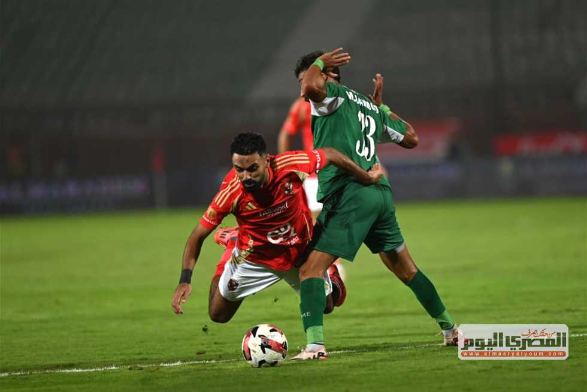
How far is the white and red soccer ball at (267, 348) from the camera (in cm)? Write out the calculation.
Opposite edges: (241, 345), (288, 345)
Physical size ≈ 32.1 cm
Apparent size = 288 − 241 = 47 px
Focal length ≈ 1930 px
Depth = focal length × physical size ÷ apparent size = 1930 × 32.1 ÷ 47 = 1318.1 cm
